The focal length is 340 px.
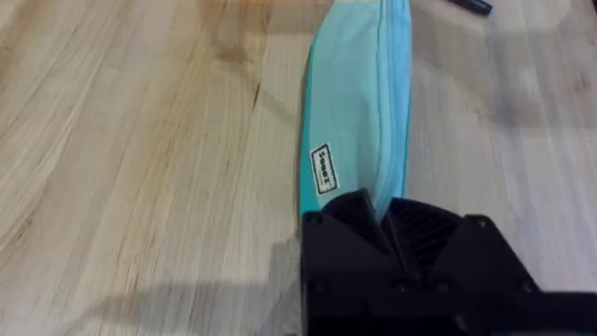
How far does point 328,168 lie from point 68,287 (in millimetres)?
191

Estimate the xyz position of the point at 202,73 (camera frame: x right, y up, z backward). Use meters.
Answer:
(-0.084, 0.089, -0.306)

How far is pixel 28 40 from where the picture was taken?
0.300 metres

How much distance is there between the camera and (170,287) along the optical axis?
0.766 ft

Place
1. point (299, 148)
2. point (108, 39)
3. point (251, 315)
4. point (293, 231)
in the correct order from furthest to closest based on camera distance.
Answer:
1. point (108, 39)
2. point (299, 148)
3. point (293, 231)
4. point (251, 315)

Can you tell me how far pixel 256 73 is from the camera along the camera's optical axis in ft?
1.026

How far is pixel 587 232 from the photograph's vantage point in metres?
0.287

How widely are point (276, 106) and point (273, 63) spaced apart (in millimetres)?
48

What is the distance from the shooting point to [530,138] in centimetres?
32.0

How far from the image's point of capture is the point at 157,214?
25.2 cm

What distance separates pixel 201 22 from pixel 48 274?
247 millimetres

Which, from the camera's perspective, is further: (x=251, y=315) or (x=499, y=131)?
(x=499, y=131)

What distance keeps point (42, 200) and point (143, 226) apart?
0.076 m

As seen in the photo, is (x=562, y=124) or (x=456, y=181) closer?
(x=456, y=181)

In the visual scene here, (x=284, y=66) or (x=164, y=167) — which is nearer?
(x=164, y=167)

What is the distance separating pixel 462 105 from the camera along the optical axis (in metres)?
0.326

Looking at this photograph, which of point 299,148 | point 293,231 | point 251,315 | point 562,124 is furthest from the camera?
point 562,124

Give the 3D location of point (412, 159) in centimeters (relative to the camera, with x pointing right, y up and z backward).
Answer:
(10.2, 1.1, -29.6)

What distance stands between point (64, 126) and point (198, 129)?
104mm

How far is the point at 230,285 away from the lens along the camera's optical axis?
0.238m

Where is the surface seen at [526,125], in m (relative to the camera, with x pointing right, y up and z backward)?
(0.221, 0.044, -0.325)

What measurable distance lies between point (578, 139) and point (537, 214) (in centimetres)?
10.1

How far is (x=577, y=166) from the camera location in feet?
1.028
